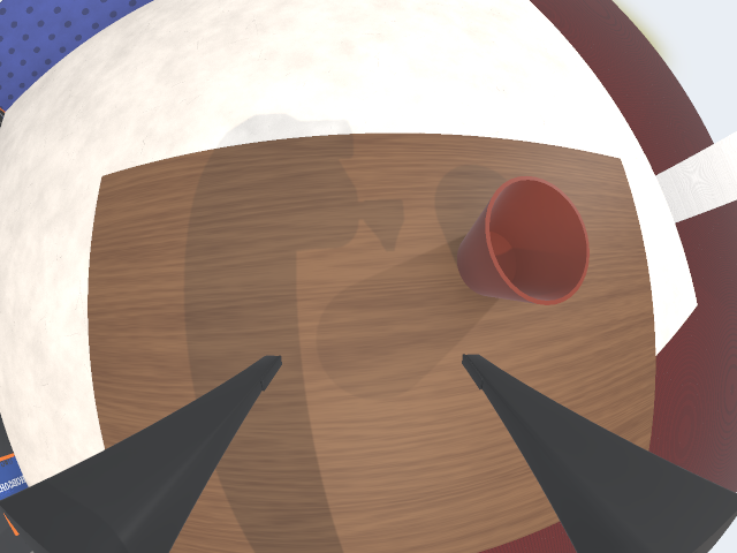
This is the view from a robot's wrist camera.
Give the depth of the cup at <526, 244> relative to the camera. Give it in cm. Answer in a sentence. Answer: The camera is separated from the cup at <526, 244> by 25.0cm.
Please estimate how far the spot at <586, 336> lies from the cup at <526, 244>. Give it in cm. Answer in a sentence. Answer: The distance of the spot at <586, 336> from the cup at <526, 244> is about 13.0cm.
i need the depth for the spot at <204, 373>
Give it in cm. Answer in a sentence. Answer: Along the camera's viewing axis, the spot at <204, 373> is 23.5cm out.
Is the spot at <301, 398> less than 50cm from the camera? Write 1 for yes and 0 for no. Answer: 1
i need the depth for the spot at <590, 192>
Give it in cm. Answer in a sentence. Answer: From where the picture was taken, the spot at <590, 192> is about 29.4cm away.
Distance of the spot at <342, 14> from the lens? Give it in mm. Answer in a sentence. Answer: The spot at <342, 14> sits 310mm from the camera.
